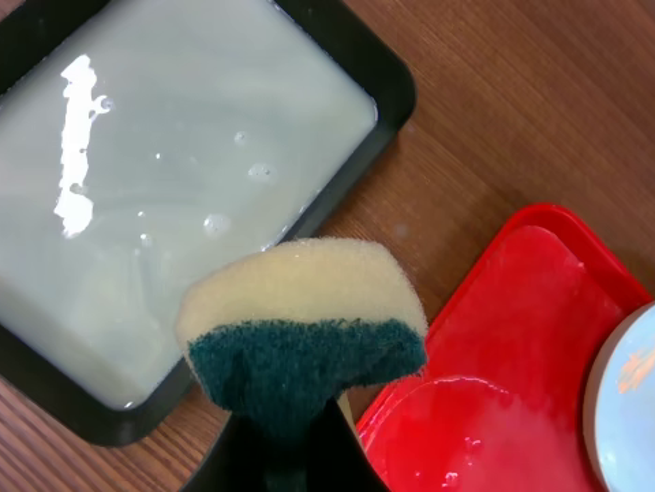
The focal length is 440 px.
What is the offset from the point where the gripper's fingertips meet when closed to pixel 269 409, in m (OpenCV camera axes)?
(-0.001, -0.006, -0.019)

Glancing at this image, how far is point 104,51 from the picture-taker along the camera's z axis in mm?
251

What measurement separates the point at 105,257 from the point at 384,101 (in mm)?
199

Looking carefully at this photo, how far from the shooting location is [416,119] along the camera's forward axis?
0.322 m

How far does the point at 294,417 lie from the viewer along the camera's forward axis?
3.02 inches

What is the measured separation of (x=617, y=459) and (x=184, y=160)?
371 millimetres

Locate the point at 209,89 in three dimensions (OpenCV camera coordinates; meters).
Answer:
(-0.074, -0.097, 0.270)

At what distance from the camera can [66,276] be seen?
23.2 cm

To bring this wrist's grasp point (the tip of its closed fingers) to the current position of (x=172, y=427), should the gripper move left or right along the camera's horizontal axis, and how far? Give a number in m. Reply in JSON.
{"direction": "left", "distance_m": 0.079}

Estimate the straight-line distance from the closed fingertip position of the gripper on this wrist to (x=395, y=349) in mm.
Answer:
30

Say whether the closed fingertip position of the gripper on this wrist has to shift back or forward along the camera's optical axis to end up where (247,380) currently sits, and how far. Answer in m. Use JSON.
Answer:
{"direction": "back", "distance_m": 0.020}

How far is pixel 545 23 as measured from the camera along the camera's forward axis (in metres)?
0.372

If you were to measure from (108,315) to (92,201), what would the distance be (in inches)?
2.55

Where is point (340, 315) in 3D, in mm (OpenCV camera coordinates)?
(2, 12, 76)

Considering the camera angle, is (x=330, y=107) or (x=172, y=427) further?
(x=330, y=107)

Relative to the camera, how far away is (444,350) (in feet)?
1.005

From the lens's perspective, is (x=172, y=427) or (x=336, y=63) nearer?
(x=172, y=427)

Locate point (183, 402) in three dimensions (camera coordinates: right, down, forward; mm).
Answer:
(-83, 90, 248)

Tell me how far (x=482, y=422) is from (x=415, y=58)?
26.1cm

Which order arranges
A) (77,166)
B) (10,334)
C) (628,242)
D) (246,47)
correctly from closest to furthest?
(10,334) → (77,166) → (246,47) → (628,242)

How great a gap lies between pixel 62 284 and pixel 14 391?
0.060m

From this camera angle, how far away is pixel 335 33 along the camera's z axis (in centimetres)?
28.2

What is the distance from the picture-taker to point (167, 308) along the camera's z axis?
24.8 centimetres

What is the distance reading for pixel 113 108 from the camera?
24.9cm

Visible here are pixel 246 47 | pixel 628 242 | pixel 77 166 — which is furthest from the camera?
pixel 628 242

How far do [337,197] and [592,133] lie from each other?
0.242m

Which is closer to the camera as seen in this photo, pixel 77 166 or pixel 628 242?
pixel 77 166
